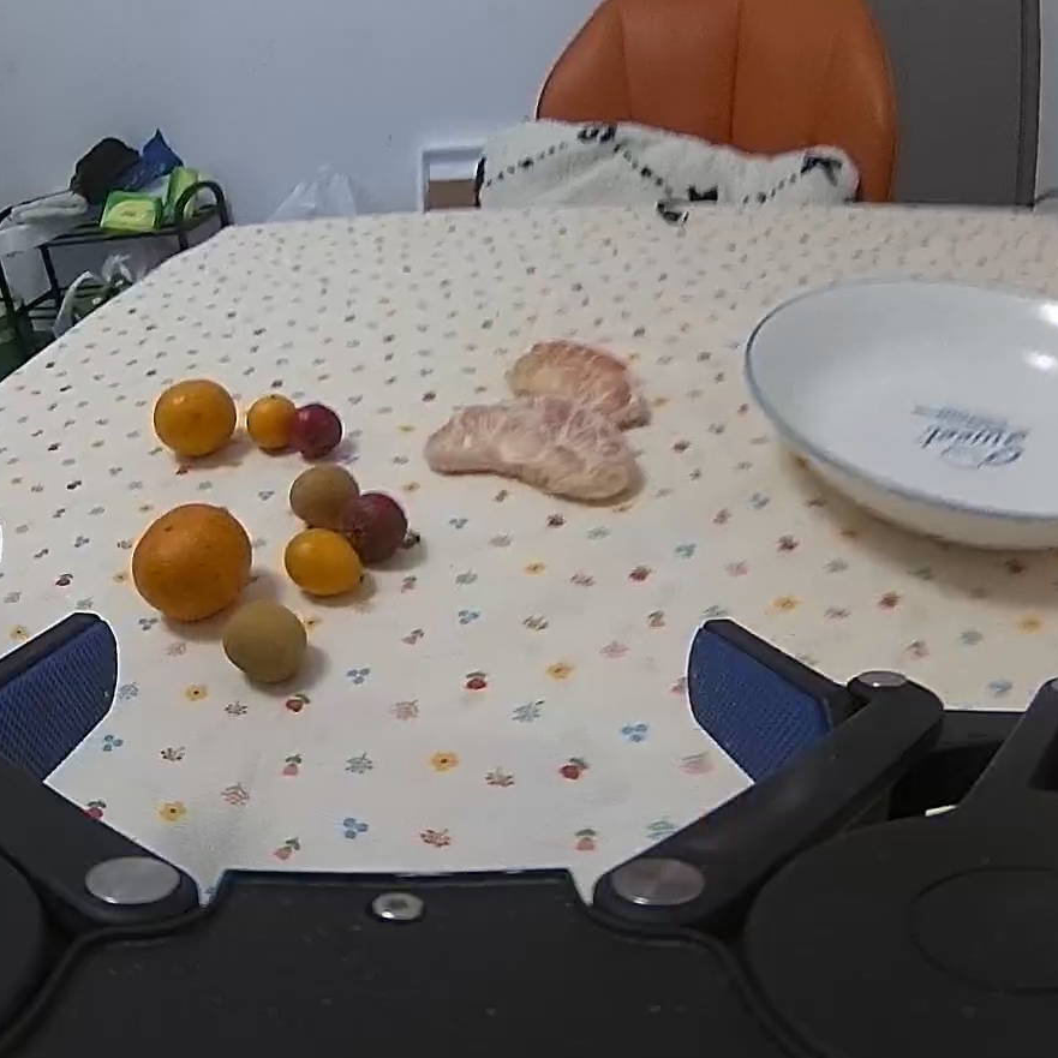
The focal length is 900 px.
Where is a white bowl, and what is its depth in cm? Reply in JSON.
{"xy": [975, 414], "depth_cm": 34.2}
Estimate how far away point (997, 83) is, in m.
1.478
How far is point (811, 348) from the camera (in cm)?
38.1
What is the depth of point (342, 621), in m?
0.307
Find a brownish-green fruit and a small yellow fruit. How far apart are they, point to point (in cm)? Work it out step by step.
Brownish-green fruit: at (262, 637), depth ~ 27.8 cm
Small yellow fruit: at (322, 561), depth ~ 31.3 cm
Gap in the image plane ~ 2.5 cm
Depth gap = 31.3 - 27.8 = 3.5 cm
Straight-line distance = sqrt(gap in the image plane**2 + depth gap**2) = sqrt(2.5**2 + 3.5**2) = 4.3 cm
